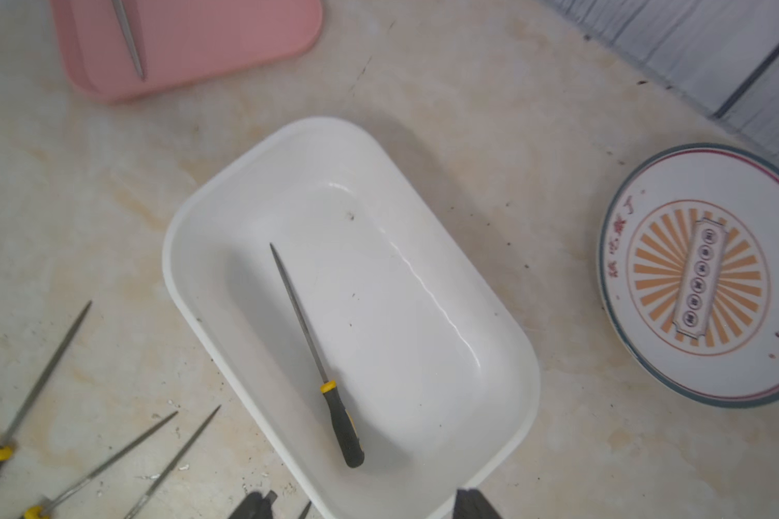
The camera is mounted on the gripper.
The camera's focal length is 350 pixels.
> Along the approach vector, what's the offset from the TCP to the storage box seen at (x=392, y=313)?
About 17.9 cm
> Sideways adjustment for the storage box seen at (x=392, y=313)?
1.9 cm right
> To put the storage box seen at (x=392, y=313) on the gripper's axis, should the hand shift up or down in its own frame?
Down
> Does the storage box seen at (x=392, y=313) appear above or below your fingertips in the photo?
Above
